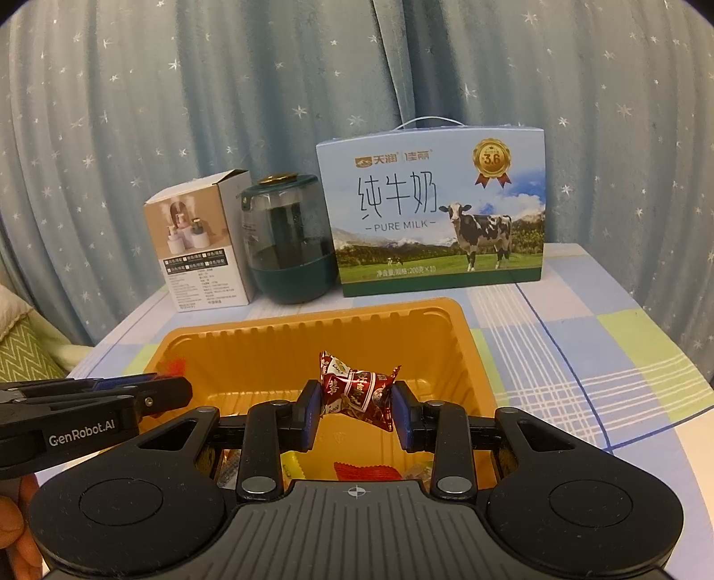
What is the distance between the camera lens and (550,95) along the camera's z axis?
1.378 ft

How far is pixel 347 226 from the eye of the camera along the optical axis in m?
0.398

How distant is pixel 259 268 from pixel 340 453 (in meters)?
0.273

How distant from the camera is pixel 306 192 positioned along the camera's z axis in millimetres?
390

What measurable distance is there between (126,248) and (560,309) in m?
0.926

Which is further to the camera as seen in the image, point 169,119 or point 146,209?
point 169,119

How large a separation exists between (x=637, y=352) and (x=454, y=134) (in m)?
0.312

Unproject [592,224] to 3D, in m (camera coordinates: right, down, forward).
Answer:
(0.476, -0.171, 0.538)

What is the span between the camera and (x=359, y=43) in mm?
390

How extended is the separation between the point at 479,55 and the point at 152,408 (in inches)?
24.18

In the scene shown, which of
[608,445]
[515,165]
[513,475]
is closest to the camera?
[513,475]

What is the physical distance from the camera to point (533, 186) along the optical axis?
34.4 centimetres

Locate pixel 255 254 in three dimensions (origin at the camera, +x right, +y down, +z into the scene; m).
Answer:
(-0.132, -0.069, 0.412)

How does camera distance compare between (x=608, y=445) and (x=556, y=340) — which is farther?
(x=556, y=340)

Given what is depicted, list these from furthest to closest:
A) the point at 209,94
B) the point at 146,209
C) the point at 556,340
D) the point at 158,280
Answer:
the point at 158,280 > the point at 209,94 > the point at 146,209 > the point at 556,340

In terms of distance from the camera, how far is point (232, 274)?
0.447 meters

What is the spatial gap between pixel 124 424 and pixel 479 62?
2.018 ft

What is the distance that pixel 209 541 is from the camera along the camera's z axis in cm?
4.0

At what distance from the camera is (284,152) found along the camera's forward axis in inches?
23.87

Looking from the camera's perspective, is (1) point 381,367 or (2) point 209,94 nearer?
(1) point 381,367

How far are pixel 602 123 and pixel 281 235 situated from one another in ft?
2.009

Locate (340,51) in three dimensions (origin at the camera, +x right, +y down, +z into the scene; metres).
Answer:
(-0.026, -0.394, 0.400)

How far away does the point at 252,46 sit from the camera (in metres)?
0.458
